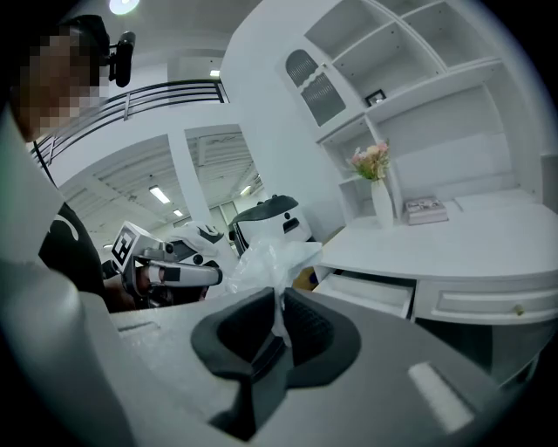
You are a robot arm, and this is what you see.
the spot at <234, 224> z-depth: 1.116 metres
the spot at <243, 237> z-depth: 1.060 metres
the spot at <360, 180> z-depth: 0.802 metres
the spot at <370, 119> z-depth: 0.437 metres
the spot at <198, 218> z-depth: 1.382 metres
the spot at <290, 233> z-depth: 1.016 metres
